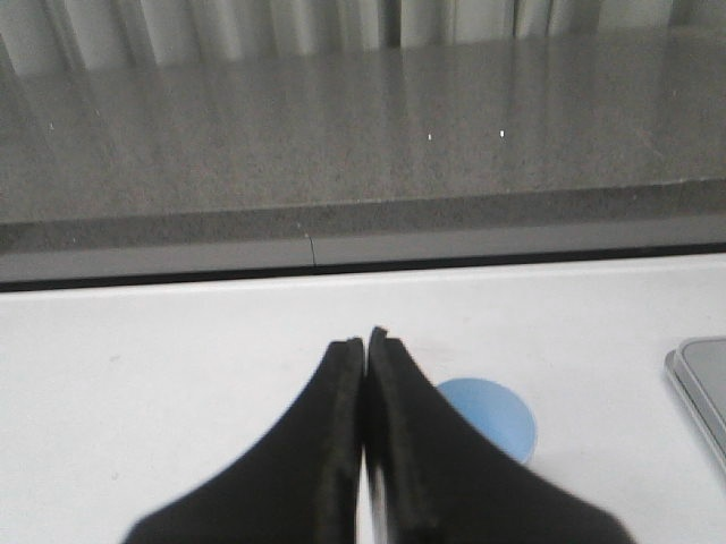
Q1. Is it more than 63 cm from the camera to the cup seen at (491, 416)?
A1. no

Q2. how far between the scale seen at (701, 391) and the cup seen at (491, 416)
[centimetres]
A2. 15.8

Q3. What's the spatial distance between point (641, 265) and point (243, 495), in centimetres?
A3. 60.9

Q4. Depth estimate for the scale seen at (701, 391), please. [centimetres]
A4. 40.4

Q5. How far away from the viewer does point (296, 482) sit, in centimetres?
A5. 6.8

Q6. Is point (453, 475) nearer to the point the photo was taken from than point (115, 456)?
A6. yes

